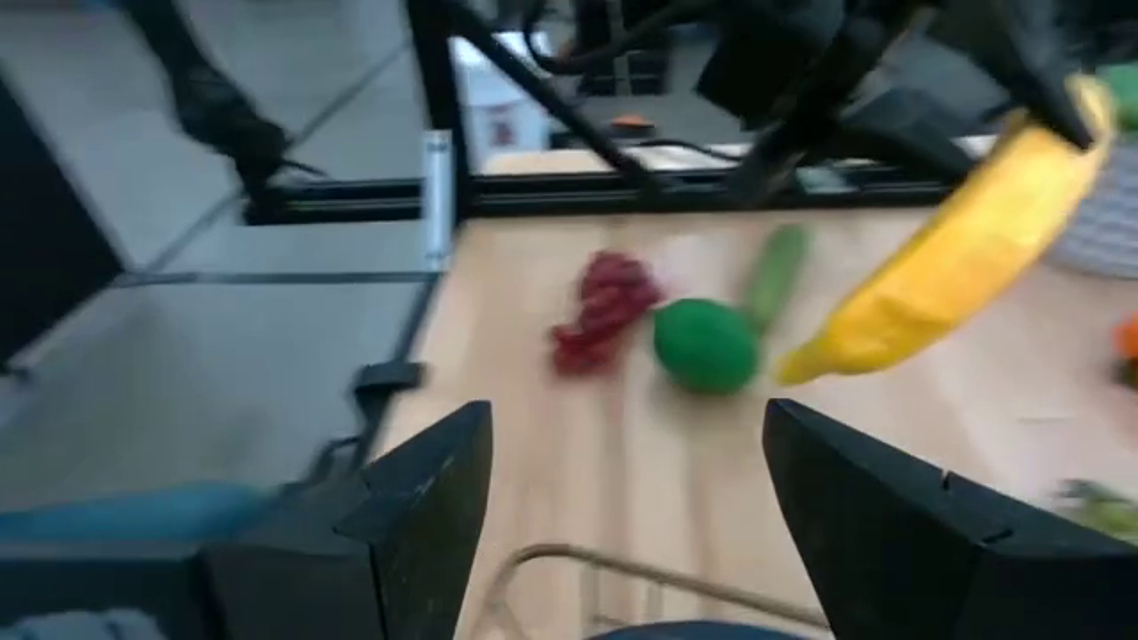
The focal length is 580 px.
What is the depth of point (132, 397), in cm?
166.8
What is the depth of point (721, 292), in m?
0.539
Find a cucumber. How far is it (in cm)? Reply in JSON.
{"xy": [774, 276], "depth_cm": 50.5}
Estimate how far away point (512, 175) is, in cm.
71.8
